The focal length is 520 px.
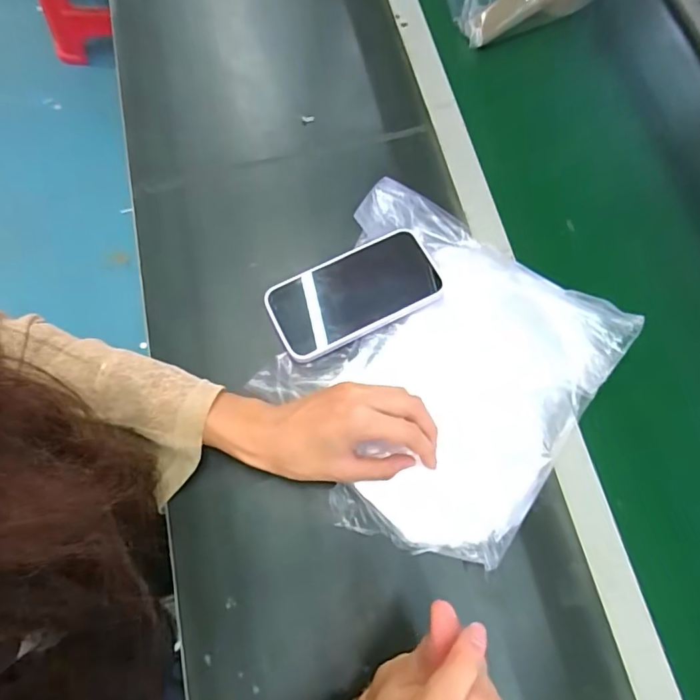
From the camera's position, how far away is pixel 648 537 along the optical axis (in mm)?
496

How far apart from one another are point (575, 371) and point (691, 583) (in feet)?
0.782

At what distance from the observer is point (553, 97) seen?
0.588 m

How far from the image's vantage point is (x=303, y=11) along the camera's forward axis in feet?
1.839

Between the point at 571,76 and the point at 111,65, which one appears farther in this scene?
the point at 111,65

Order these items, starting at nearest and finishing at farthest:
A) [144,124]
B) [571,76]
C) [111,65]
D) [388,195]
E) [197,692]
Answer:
[197,692] → [388,195] → [144,124] → [571,76] → [111,65]

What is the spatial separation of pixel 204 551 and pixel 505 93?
1.818ft

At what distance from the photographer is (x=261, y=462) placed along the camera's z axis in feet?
1.262

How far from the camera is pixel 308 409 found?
1.264 feet

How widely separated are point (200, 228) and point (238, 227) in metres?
0.038

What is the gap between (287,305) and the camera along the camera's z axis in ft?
1.497

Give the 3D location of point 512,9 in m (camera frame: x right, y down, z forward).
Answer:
(0.173, -0.364, 0.558)

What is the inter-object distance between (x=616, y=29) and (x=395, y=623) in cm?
65.1

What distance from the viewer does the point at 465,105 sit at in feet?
1.932

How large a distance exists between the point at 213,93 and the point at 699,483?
1.996 ft

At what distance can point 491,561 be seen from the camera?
1.233 feet

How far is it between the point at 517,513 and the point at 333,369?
7.20 inches

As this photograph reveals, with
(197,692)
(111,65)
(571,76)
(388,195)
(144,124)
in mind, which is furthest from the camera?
(111,65)

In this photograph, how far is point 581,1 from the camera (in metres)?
0.577

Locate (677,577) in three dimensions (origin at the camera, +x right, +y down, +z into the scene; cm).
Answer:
(30.0, 20.9, 48.0)

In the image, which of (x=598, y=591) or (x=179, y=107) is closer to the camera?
(x=598, y=591)

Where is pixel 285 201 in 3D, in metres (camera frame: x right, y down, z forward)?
(-0.067, -0.155, 0.542)

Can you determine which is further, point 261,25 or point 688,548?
point 261,25
